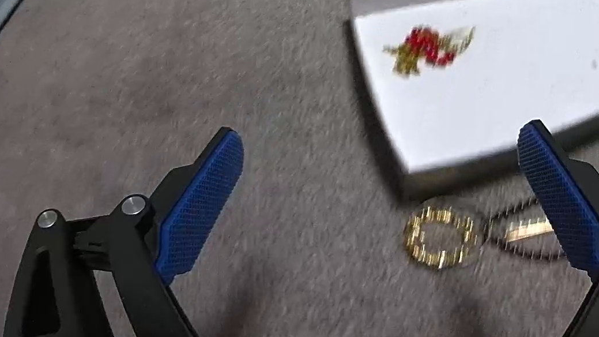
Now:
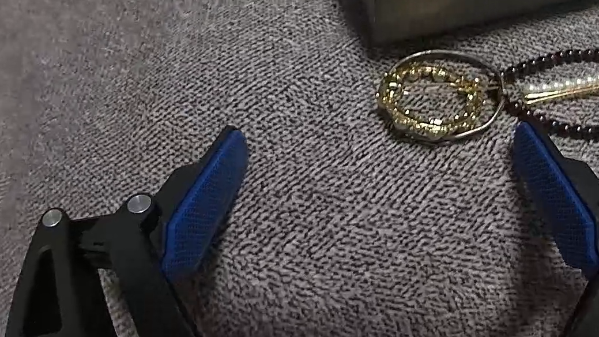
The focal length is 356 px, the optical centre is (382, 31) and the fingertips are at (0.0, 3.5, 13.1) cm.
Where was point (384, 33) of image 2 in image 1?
[410, 191]
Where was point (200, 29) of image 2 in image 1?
[271, 179]
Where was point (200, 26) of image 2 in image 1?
[270, 176]
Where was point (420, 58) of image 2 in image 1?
[433, 204]
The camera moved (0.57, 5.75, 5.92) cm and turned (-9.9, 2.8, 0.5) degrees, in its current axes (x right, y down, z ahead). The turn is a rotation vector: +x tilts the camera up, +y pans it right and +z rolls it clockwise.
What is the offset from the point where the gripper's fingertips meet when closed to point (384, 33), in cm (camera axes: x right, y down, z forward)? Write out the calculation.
Match in image 1: (410, 191)
Lens distortion: too large to triangulate
Estimated depth ≈ 14.3 cm
Right of the camera = (x − centre x) × depth / focal length = (384 − 382) × 14.3 / 356 = 0.1 cm
Down from the camera = (y − centre y) × depth / focal length = (33 − 31) × 14.3 / 356 = 0.1 cm
From the fingertips = (right, down, depth) − fingertips = (0.1, 0.1, 14.3) − (0.0, 3.5, 13.1) = (0.1, -3.4, 1.2) cm
Between the fingers? no
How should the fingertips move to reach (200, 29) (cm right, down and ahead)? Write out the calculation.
Match in image 1: (271, 179)
Lens distortion: too large to triangulate
Estimated depth ≈ 15.2 cm
Right of the camera ≈ -8.5 cm
Down from the camera ≈ -0.1 cm
From the fingertips = (right, down, depth) − fingertips = (-8.5, -0.1, 15.2) − (0.0, 3.5, 13.1) = (-8.5, -3.6, 2.1) cm
Between the fingers? no
